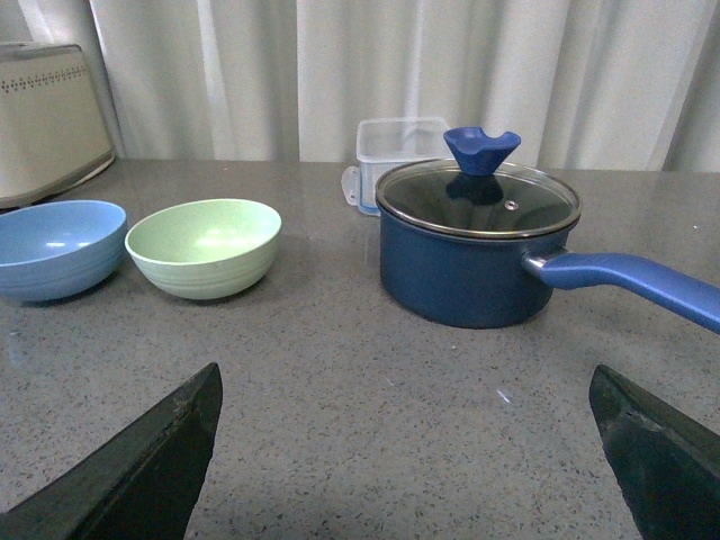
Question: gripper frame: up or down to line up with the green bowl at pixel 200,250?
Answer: down

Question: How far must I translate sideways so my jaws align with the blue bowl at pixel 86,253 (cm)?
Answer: left by 23.8 cm

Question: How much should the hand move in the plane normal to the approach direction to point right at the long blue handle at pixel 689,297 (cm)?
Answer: right by 16.6 cm, down by 5.8 cm

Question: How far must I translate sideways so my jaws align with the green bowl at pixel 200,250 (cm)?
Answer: left by 16.9 cm

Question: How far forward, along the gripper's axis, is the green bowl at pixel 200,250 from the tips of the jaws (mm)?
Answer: roughly 324 mm

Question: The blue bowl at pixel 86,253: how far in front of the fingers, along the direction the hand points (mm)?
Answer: roughly 254 mm

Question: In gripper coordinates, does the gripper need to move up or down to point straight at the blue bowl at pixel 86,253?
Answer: down

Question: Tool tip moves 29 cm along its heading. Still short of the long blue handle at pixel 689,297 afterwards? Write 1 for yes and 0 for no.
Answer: 0

